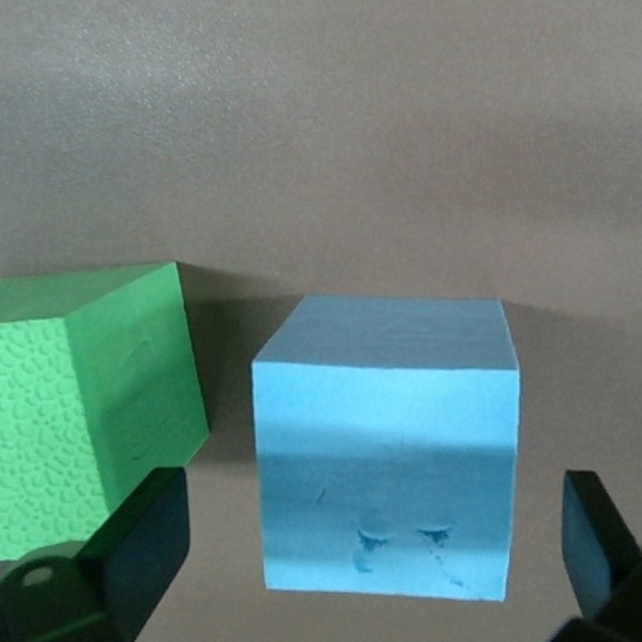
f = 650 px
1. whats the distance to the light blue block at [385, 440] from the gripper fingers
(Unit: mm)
About 28 mm from the light blue block at [385, 440].
